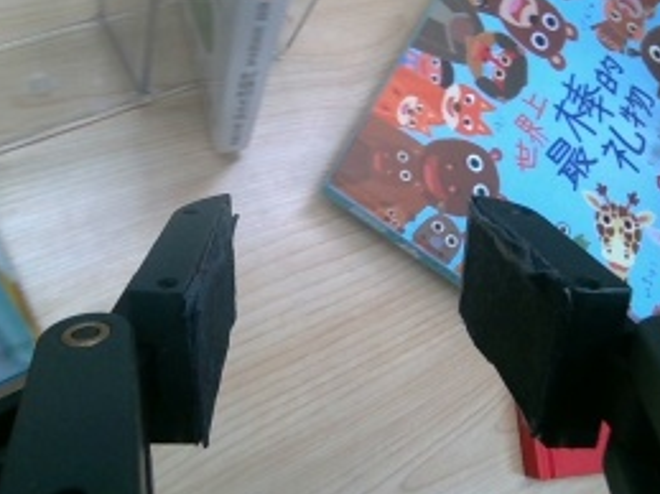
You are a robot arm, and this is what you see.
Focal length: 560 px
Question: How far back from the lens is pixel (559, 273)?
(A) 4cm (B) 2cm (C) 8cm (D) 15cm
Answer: (C)

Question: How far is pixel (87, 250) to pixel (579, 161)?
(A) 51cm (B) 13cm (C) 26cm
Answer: (C)

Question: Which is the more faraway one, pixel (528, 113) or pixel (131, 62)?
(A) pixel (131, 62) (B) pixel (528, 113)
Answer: (B)

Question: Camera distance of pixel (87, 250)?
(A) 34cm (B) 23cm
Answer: (B)

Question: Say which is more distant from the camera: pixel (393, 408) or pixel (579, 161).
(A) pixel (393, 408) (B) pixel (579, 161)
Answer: (B)

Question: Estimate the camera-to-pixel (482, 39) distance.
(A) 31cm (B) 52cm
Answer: (A)

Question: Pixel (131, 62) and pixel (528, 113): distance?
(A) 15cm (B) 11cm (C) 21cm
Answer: (C)

